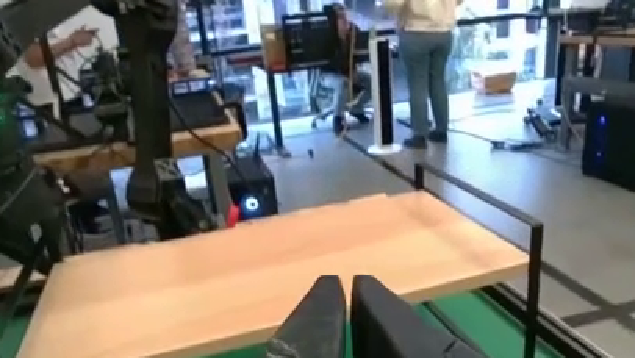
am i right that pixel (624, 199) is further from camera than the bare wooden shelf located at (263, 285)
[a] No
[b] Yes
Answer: [b] Yes
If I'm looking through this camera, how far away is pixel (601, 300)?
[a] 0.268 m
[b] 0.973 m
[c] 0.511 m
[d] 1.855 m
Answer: [d] 1.855 m
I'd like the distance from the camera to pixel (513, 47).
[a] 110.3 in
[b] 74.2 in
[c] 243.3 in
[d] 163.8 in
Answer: [d] 163.8 in
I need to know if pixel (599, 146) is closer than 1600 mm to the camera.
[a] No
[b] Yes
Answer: [a] No
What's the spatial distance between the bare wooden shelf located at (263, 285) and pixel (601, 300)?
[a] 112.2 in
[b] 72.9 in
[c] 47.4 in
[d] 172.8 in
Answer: [b] 72.9 in
